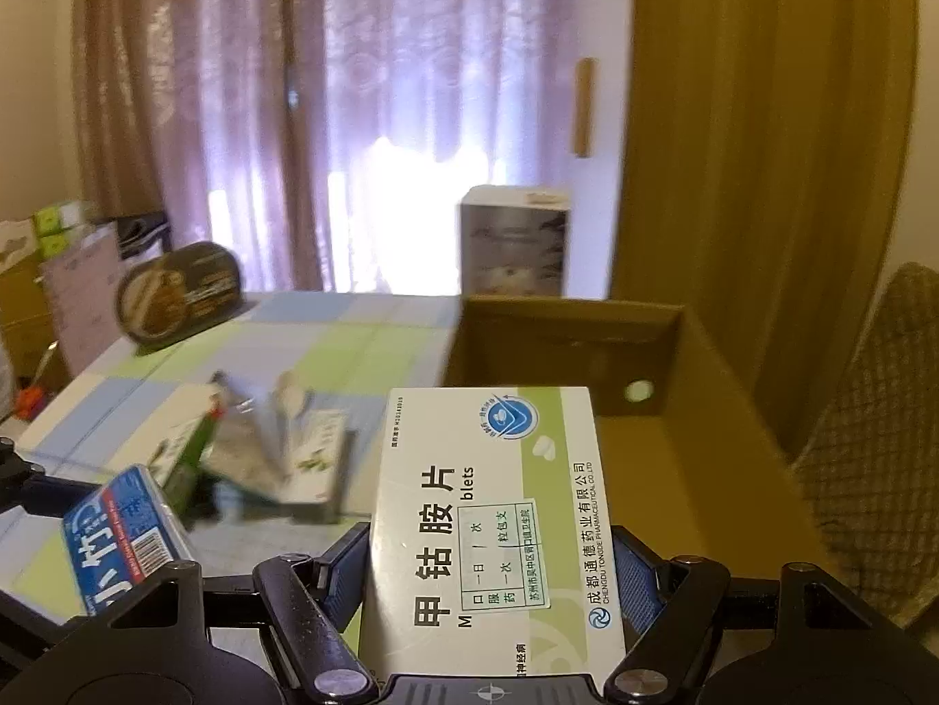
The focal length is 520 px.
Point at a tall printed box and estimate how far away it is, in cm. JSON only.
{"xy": [513, 243], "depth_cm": 58.9}
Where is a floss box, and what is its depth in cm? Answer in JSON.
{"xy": [125, 541], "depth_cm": 16.1}
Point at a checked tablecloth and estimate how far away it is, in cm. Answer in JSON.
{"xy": [327, 335], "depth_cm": 67.9}
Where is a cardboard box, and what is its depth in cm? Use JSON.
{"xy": [698, 459], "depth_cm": 41.8}
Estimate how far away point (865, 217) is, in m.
0.643
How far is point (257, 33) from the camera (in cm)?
113.8
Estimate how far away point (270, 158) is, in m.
1.368
